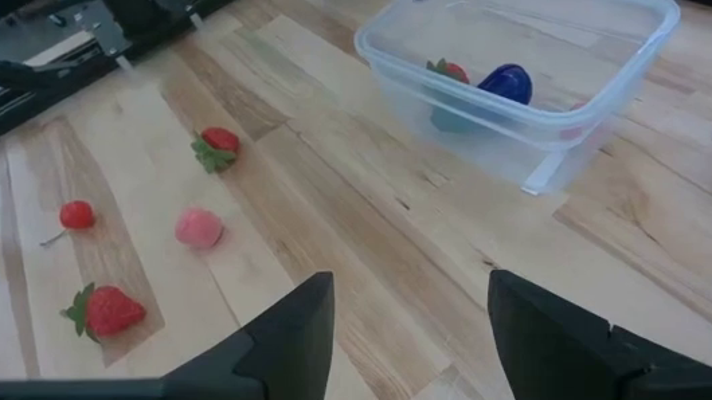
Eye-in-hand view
Operator: Range to the spot at (401, 157)?
(1) 13.5in
(2) 20.9in
Robot: 1
Operator: How far away from the viewer does the spot at (97, 257) sit?
(1) 14.4in
(2) 7.5in
Robot: 1
Operator: How far from the camera would you say the spot at (272, 62) is?
(1) 13.6in
(2) 19.0in
Robot: 2
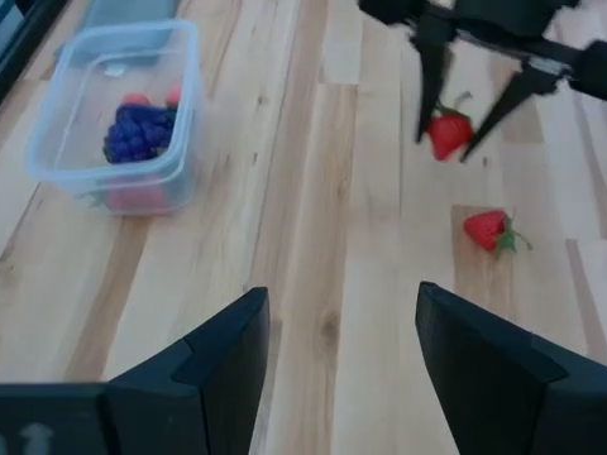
Operator: Range to the spot at (374, 336)?
(1) 6.8in
(2) 12.1in
(3) 2.1in
(4) 3.8in
Robot: 2
Operator: How far away from the viewer does the spot at (172, 67) sit?
(1) 11.7in
(2) 18.7in
Robot: 2
Operator: How far from the camera would you say the spot at (517, 47) is?
(1) 11.0in
(2) 20.5in
Robot: 1
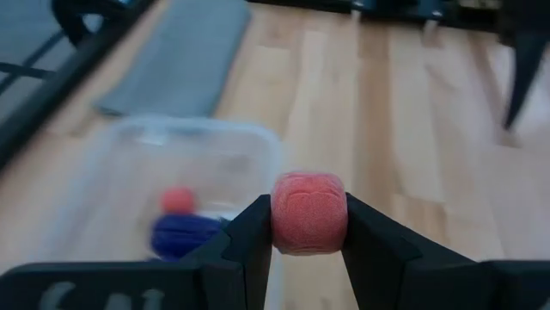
Operator: Range to the spot at (21, 120)?
(1) 10.8in
(2) 22.3in
Robot: 1
Operator: How far away from the viewer does the spot at (240, 187) sit?
(1) 10.0in
(2) 19.2in
(3) 37.1in
Robot: 1
Operator: How far from the camera would you say the spot at (394, 145) is?
(1) 6.3in
(2) 3.5in
(3) 11.2in
Robot: 3
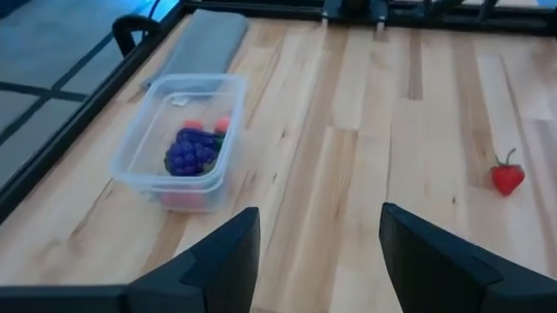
Operator: Range to the spot at (396, 117)?
(1) 34.9in
(2) 18.9in
Robot: 2
Operator: How far away from the viewer does the spot at (55, 246) sit?
(1) 6.9in
(2) 3.2in
(3) 15.1in
Robot: 3
Operator: How far from the camera would you say the spot at (155, 302) is?
(1) 0.8in
(2) 0.5in
(3) 1.6in
(4) 1.1in
Robot: 3
